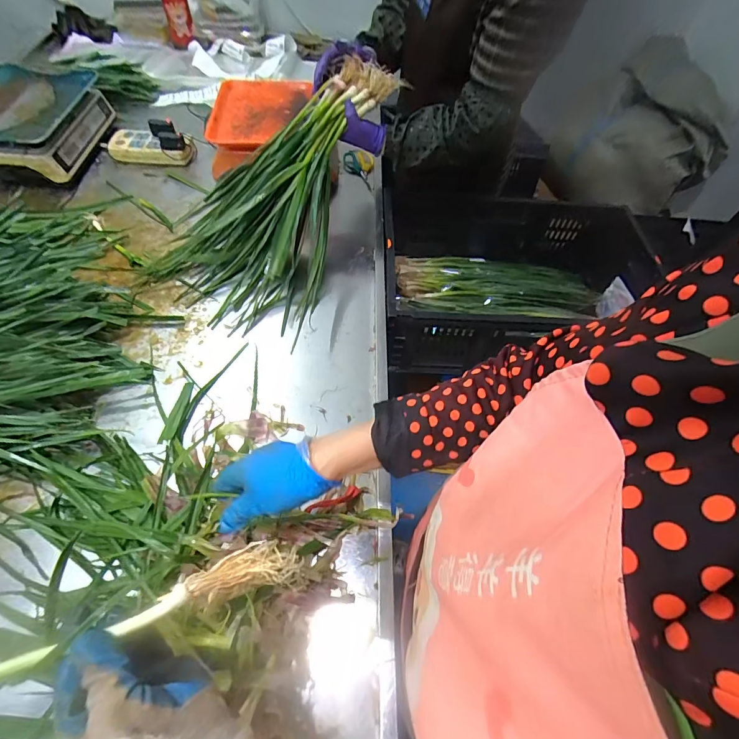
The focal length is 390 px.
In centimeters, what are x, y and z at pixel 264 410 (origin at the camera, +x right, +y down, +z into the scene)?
(-16.7, 6.6, 62.2)

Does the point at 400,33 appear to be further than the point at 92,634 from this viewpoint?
Yes

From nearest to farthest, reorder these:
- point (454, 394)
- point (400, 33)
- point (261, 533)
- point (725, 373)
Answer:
point (725, 373) < point (454, 394) < point (261, 533) < point (400, 33)

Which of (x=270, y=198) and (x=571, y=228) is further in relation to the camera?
(x=571, y=228)

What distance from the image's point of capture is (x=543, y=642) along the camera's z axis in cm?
18.0

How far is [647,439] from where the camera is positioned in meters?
0.167

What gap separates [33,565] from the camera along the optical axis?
19.07 inches

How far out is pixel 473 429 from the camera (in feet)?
1.240

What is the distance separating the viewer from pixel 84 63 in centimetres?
107.1

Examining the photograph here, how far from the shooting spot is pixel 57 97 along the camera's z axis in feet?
2.963

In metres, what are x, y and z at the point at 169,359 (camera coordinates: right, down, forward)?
(-0.336, -0.017, 0.661)

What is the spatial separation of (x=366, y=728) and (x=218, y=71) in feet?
5.029

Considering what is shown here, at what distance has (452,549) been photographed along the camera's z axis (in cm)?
28.9

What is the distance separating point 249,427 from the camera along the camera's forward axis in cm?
58.9

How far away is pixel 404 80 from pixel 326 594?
88.4cm

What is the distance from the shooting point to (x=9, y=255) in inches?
23.02

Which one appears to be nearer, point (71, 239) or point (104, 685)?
point (104, 685)

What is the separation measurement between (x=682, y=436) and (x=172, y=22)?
169.6 centimetres

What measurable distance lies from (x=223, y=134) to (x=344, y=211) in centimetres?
35.5

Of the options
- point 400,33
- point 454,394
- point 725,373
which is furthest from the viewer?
point 400,33

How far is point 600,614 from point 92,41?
1.857m

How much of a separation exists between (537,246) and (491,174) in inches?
9.33

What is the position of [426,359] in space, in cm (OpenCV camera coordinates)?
(12.0, -2.0, 83.1)
